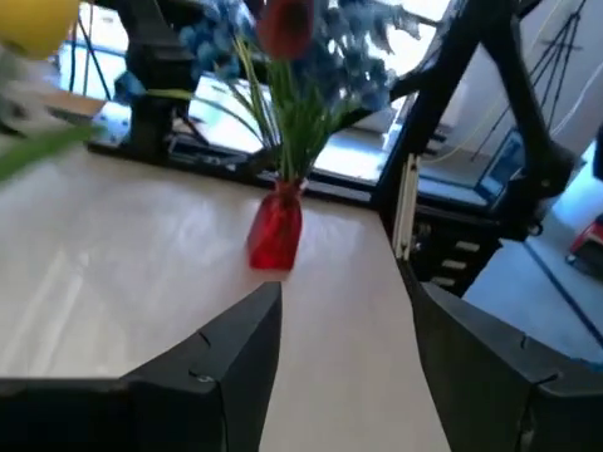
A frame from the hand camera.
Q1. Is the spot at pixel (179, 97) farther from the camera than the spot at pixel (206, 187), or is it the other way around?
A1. the spot at pixel (206, 187)

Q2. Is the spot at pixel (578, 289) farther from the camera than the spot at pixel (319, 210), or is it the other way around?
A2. the spot at pixel (578, 289)

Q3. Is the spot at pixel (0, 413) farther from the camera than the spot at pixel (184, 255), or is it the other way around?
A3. the spot at pixel (184, 255)

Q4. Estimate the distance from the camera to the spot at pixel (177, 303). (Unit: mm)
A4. about 421mm

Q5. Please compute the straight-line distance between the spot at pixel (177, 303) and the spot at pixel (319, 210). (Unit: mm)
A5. about 292mm

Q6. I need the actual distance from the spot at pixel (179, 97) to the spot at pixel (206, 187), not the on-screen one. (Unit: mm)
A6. about 140mm

